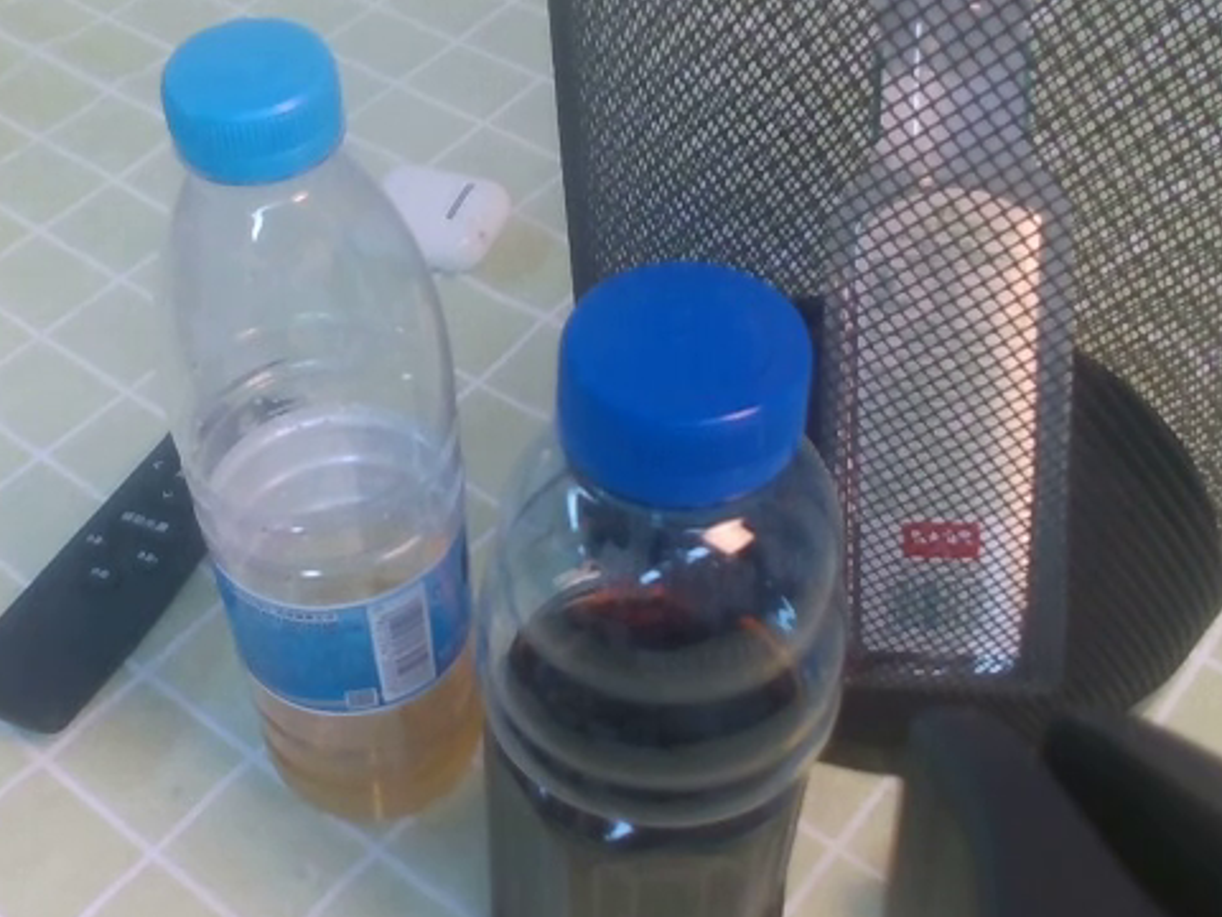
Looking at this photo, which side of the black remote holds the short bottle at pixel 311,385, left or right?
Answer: right
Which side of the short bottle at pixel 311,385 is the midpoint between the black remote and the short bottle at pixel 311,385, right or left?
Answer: left
